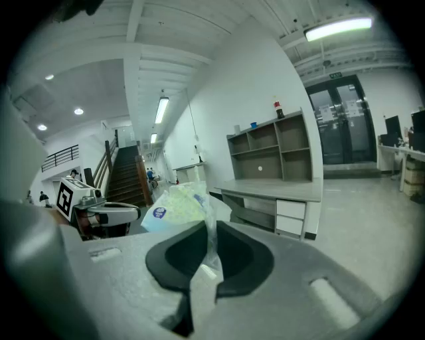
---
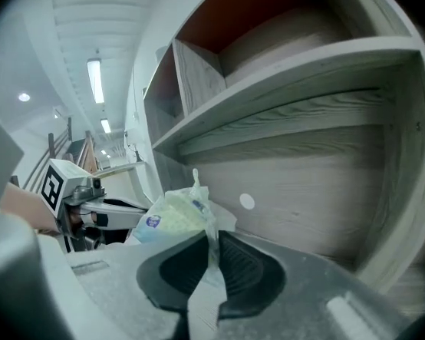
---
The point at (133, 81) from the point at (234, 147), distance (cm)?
178
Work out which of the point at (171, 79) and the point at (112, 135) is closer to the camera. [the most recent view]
point at (171, 79)
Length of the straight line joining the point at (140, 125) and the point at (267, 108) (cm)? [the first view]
394
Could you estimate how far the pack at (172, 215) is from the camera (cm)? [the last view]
13
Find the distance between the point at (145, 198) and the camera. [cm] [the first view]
225
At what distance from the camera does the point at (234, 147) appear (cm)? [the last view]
30
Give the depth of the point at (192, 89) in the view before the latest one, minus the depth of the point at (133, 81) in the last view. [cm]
68
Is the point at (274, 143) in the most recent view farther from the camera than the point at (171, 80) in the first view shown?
no
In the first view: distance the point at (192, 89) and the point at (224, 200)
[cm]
231
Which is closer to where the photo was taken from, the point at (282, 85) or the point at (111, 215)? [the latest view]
point at (282, 85)
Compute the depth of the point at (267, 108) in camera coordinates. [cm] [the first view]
88
